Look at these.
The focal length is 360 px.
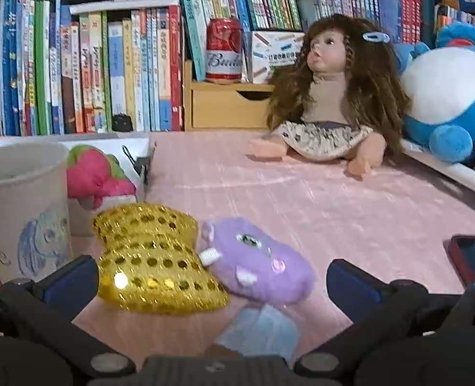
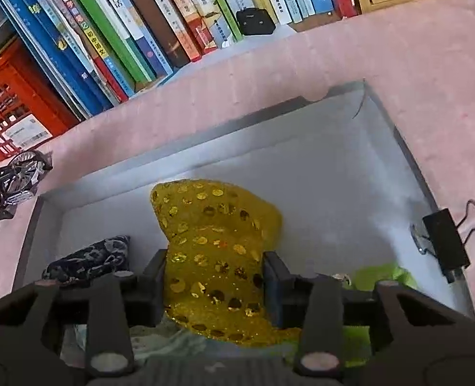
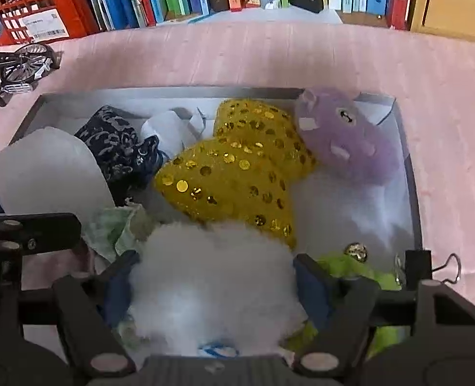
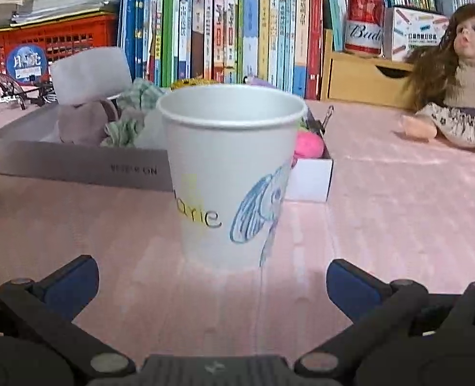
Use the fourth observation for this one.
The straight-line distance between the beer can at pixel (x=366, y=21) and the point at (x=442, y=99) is 183 millimetres.
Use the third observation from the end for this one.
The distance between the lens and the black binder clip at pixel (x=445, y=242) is 152 millimetres.
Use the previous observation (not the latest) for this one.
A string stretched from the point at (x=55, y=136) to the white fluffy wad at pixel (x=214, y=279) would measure 126 millimetres.
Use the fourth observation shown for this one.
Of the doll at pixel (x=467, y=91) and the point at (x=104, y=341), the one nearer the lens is the point at (x=104, y=341).
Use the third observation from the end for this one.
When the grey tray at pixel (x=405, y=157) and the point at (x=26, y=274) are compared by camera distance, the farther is the point at (x=26, y=274).
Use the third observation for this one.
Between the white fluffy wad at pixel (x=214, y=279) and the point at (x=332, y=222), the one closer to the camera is the white fluffy wad at pixel (x=214, y=279).
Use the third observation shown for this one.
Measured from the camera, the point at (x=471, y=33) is 305 millimetres away.
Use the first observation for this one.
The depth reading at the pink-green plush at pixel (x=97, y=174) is 273 millimetres.
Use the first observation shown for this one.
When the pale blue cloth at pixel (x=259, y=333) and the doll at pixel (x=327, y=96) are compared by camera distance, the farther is the doll.
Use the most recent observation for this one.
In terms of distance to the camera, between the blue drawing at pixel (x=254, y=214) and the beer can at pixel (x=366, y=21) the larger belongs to the beer can.
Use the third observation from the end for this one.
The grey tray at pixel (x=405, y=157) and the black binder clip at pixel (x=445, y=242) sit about 63 millimetres from each other.
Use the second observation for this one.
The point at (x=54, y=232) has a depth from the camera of 301 millimetres.
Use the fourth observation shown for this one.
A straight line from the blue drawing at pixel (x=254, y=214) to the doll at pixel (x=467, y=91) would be 417 millimetres long.
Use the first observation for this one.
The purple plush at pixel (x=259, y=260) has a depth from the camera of 200 millimetres.
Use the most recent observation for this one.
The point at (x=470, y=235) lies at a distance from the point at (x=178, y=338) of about 226 millimetres.
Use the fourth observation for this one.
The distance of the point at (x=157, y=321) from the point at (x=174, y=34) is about 548 millimetres.
